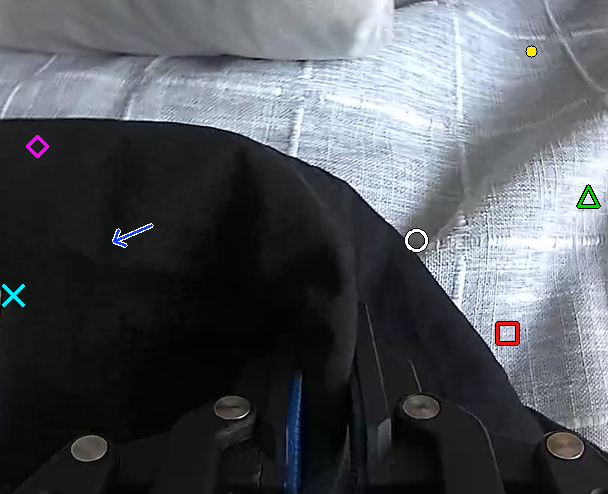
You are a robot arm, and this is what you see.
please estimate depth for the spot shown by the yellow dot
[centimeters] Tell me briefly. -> Approximately 20 cm.
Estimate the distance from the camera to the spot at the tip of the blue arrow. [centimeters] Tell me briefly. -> Looks like 14 cm.
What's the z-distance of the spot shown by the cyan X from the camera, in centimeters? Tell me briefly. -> 14 cm.
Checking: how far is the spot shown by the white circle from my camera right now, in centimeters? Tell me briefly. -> About 17 cm from the camera.
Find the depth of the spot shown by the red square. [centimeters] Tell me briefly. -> Maybe 15 cm.
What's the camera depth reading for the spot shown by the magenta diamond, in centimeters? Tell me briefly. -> Depth: 15 cm.
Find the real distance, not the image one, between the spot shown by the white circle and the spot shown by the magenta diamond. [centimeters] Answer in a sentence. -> They're about 14 cm apart.
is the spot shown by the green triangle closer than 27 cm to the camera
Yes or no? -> yes
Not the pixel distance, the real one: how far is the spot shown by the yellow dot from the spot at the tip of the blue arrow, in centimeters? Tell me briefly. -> Approximately 21 cm.
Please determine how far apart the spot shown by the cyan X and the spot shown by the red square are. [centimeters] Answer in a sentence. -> The distance is about 17 cm.
